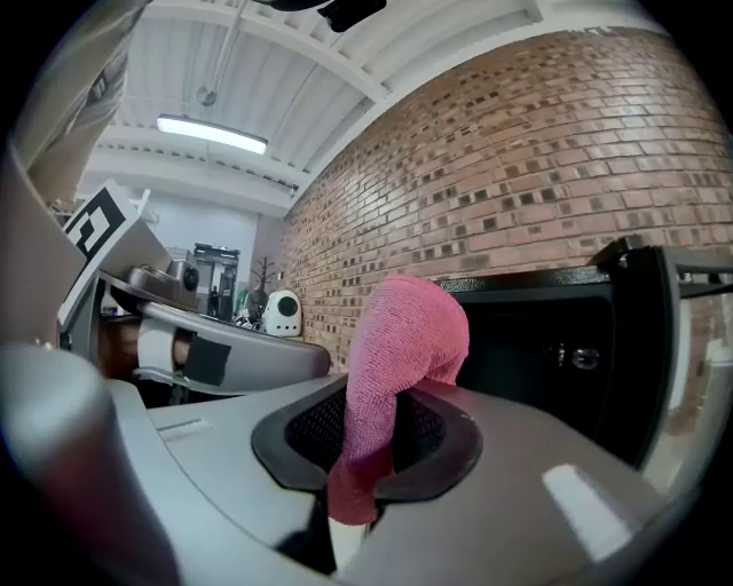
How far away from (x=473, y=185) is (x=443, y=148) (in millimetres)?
280

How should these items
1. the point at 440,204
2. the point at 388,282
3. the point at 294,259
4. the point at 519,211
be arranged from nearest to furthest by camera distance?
the point at 388,282, the point at 519,211, the point at 440,204, the point at 294,259

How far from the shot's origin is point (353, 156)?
1.208m

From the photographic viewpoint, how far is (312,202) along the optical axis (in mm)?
1720

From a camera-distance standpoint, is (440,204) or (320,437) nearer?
(320,437)

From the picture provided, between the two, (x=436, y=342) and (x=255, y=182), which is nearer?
(x=436, y=342)

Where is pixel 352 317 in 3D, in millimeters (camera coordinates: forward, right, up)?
(999, -94, -155)

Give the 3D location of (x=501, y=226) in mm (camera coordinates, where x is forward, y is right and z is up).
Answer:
(462, 431, 212)

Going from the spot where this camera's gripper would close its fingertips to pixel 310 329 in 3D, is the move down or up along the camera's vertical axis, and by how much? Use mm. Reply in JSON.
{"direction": "down", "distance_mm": 268}

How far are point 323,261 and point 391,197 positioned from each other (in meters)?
0.732

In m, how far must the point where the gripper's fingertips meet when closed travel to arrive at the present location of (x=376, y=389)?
0.034

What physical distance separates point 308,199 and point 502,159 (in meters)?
1.914

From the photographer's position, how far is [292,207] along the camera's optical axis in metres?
2.362

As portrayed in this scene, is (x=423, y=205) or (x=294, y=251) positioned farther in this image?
(x=294, y=251)

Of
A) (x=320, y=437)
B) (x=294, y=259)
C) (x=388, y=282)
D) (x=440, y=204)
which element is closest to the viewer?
(x=320, y=437)

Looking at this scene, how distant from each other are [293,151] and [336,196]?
4.262 ft

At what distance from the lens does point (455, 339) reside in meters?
0.096

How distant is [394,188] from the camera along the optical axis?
0.831 metres

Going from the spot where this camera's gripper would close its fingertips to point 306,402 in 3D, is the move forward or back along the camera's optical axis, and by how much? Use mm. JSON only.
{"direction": "back", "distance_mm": 43}

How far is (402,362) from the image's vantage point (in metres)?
0.081

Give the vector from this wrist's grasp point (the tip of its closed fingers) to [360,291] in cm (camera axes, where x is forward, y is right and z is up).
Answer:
(86.0, -3.9, 5.2)

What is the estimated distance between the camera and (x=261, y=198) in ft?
7.177

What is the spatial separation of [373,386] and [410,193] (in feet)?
2.849

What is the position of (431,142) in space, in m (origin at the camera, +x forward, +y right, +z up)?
(0.669, 0.309, 0.734)

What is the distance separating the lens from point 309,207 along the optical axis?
1.745 m

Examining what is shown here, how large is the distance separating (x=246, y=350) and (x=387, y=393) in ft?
0.243

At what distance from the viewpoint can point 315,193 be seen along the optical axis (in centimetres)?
169.4
